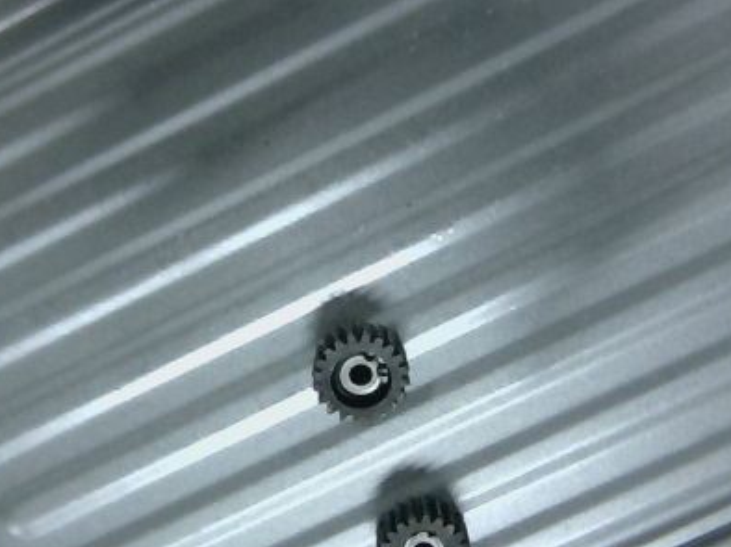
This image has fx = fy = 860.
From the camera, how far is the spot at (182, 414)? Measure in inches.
7.9
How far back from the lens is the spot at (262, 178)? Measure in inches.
7.6
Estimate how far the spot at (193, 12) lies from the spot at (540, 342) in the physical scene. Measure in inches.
4.2
